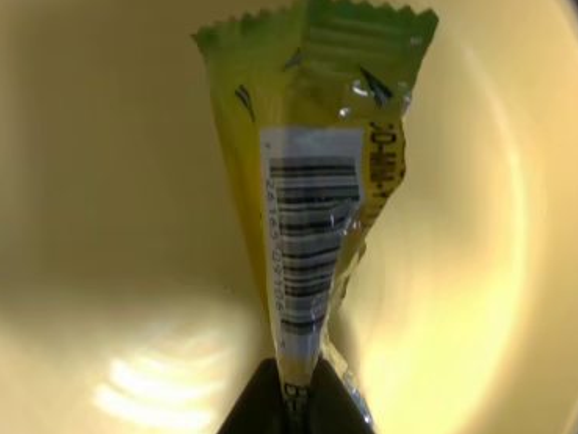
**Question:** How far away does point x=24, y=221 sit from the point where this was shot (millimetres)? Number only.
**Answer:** 98

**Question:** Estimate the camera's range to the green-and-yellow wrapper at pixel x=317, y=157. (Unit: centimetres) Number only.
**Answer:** 8

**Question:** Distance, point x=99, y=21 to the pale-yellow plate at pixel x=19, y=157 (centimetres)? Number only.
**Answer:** 3

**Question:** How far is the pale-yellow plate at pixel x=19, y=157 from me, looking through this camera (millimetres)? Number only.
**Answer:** 95

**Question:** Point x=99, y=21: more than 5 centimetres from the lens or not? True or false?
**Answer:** True

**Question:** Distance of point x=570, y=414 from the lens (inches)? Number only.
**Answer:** 5

